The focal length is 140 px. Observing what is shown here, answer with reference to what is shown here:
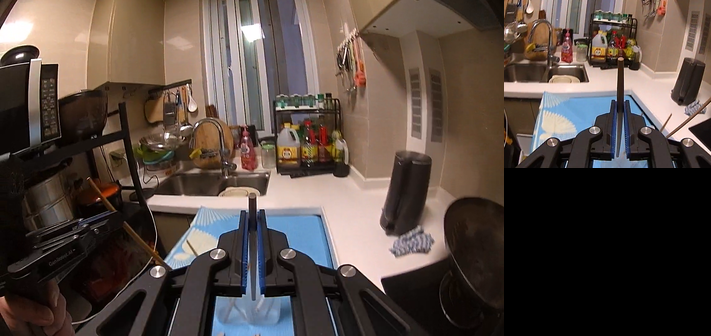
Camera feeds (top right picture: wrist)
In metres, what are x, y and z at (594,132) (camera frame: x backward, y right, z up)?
(-0.079, -0.008, -0.029)

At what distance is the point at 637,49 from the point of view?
102.7 centimetres

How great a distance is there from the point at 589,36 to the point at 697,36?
86.0 cm

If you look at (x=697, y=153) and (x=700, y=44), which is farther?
(x=700, y=44)

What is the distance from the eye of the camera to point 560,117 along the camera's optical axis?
569 mm

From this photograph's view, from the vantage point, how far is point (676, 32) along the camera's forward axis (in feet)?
2.712

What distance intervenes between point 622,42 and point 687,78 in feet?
2.252

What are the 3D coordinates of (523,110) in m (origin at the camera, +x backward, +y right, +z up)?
(-0.685, -0.497, -0.170)

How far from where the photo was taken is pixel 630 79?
924mm

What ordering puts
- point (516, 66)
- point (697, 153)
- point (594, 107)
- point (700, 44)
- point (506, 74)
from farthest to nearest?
point (516, 66) > point (506, 74) > point (700, 44) > point (594, 107) > point (697, 153)

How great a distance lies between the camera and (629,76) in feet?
3.182

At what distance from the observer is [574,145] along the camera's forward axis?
67 mm

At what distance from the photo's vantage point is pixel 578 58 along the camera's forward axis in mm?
1175

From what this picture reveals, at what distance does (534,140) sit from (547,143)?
0.464 metres

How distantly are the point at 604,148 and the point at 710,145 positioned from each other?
21.69 inches

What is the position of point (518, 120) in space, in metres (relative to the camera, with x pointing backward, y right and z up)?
(-0.703, -0.562, -0.244)

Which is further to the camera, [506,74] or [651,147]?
[506,74]

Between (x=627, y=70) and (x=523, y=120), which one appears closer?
(x=523, y=120)

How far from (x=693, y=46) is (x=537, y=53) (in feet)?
4.008

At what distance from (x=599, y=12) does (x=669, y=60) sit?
652 mm

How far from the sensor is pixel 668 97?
73.7cm

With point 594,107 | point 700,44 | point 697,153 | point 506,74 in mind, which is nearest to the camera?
point 697,153

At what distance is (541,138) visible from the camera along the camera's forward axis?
436 millimetres
